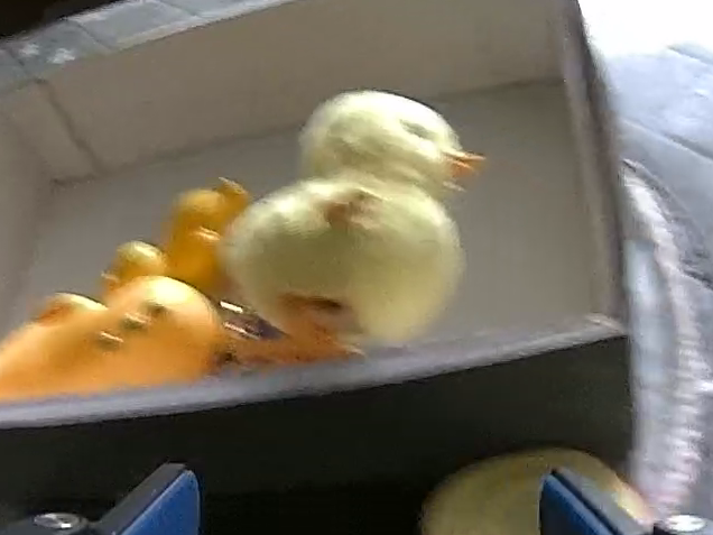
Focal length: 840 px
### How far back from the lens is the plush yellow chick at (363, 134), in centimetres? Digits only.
24

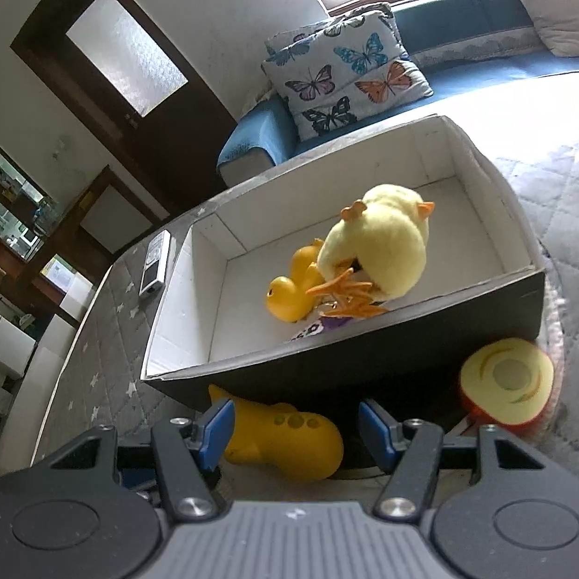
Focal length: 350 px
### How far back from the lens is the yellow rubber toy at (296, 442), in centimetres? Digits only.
18

